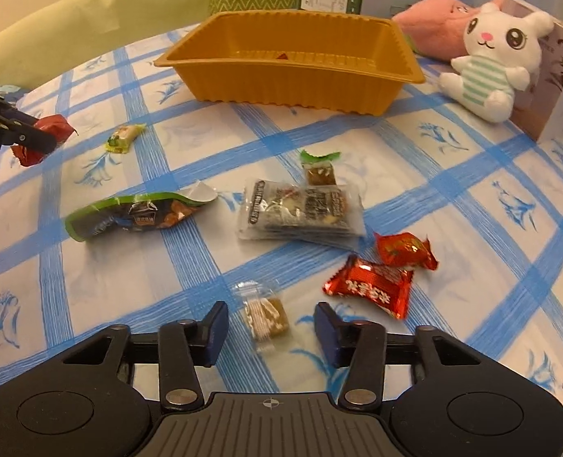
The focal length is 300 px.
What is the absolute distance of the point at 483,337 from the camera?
0.165 m

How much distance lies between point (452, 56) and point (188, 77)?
0.447m

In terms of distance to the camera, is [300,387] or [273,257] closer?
[300,387]

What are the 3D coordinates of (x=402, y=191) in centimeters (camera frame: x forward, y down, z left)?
(24.2, -3.1, -10.1)

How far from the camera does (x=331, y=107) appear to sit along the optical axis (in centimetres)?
30.6

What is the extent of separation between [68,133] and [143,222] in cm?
13.4

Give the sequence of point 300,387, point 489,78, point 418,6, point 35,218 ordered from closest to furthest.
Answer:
point 300,387
point 35,218
point 489,78
point 418,6

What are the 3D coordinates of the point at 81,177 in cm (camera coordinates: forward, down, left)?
(25.3, -5.2, 19.7)

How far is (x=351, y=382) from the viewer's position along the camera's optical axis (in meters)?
0.063

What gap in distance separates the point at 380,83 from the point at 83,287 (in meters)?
0.305

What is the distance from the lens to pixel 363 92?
27.3 centimetres

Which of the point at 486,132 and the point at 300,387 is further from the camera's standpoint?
the point at 486,132

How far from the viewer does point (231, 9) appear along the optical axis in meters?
1.045

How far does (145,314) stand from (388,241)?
166 millimetres

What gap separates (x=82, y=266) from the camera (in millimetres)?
194

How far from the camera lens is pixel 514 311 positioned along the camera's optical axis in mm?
173

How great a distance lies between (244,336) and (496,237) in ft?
0.707

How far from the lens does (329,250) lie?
207 millimetres

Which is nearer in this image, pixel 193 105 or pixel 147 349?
pixel 147 349

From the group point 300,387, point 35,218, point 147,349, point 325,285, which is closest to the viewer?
point 147,349

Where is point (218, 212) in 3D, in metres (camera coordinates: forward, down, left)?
(0.227, -0.012, 0.047)

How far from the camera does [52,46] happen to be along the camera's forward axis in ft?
3.191

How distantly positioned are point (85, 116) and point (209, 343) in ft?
1.249
